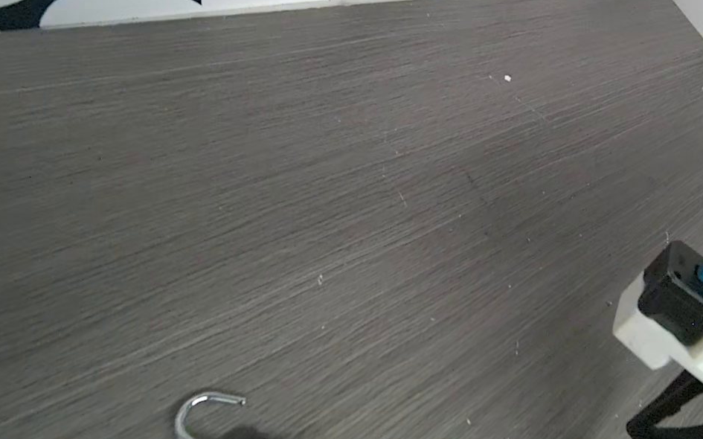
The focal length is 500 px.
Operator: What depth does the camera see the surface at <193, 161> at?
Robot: 36.4 centimetres
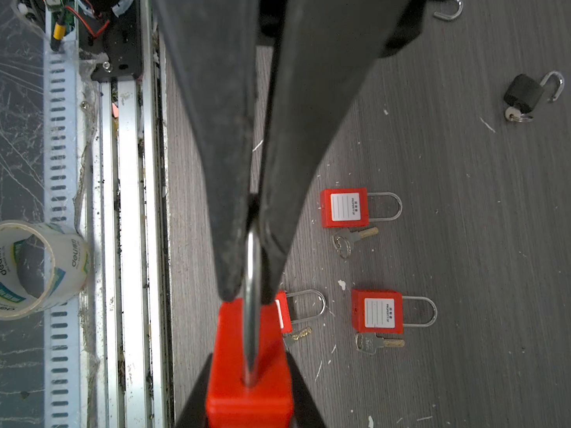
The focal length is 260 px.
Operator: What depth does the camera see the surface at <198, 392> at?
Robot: 7.0 centimetres
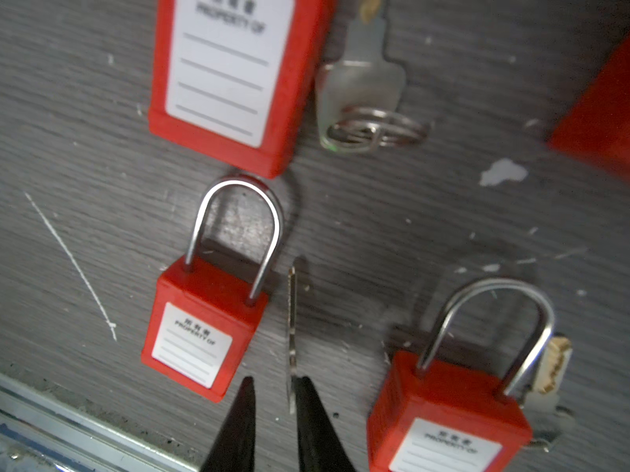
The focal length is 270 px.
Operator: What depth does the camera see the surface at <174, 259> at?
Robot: 10.6 centimetres
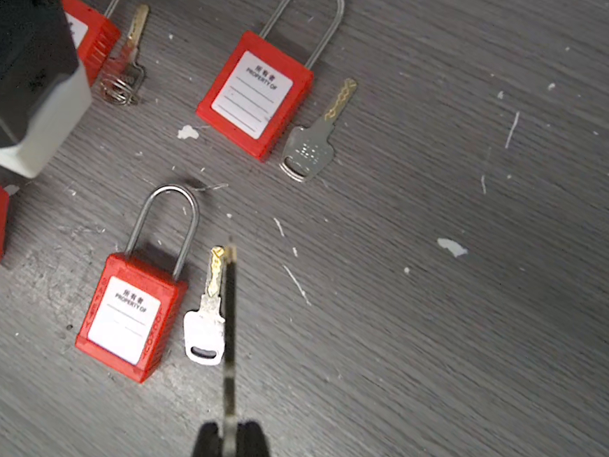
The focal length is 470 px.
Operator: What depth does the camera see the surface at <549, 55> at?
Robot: 22.9 centimetres
